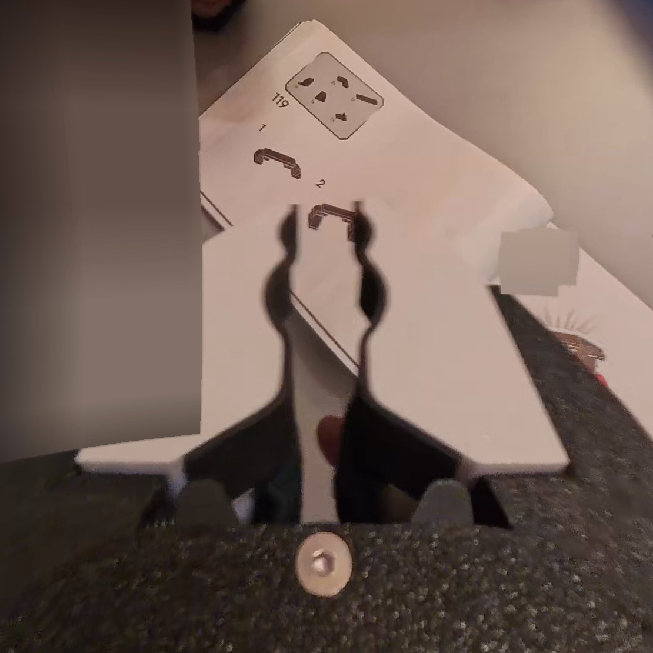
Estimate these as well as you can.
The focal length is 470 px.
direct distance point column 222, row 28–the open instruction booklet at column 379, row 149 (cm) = 14
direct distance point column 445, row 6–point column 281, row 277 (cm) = 26
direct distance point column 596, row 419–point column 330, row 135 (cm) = 23
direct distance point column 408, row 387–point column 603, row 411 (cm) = 3
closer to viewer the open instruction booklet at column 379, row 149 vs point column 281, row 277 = point column 281, row 277
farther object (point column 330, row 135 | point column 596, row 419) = point column 330, row 135
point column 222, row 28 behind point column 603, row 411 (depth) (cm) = 21
